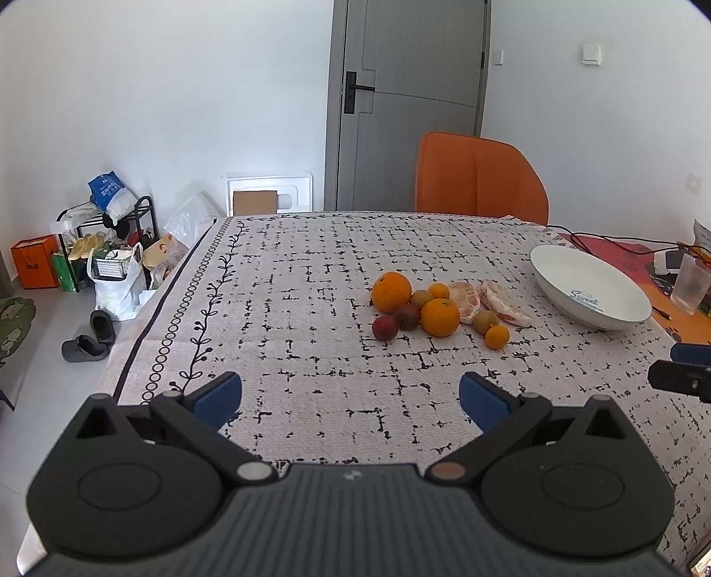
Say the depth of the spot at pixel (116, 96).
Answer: 1215 mm.
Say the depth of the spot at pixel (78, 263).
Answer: 1506 mm.
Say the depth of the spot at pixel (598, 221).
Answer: 935 mm.
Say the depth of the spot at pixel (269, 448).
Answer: 199 mm.
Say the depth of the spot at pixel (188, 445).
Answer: 66 mm.
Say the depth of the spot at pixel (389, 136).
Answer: 1631 mm.
